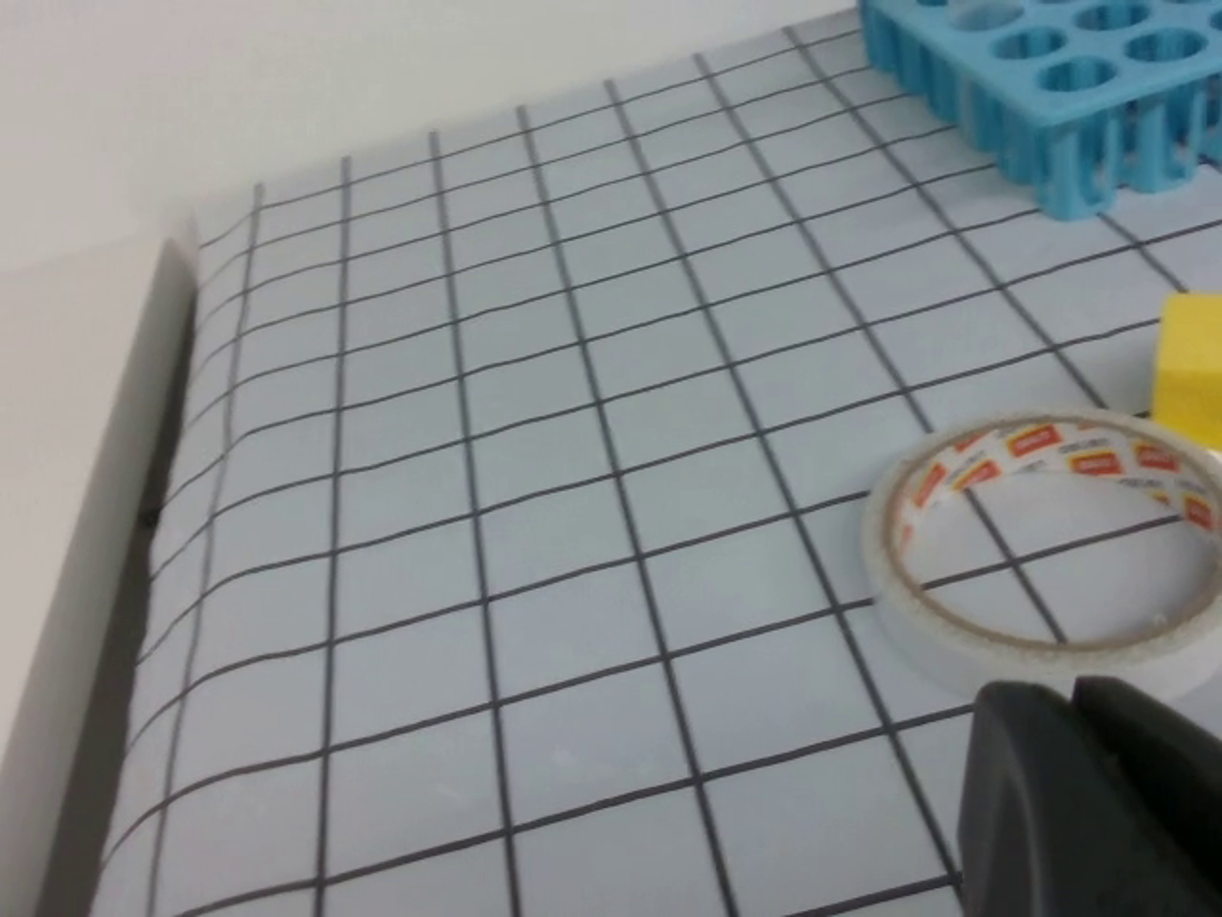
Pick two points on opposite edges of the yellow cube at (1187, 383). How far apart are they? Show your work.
Real size ≈ 4.0 cm
Opposite edges: (1187, 295), (1187, 436)
Size in the image = 436 − 295 = 141 px
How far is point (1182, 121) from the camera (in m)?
0.40
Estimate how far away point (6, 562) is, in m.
0.40
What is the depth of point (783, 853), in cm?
25.6
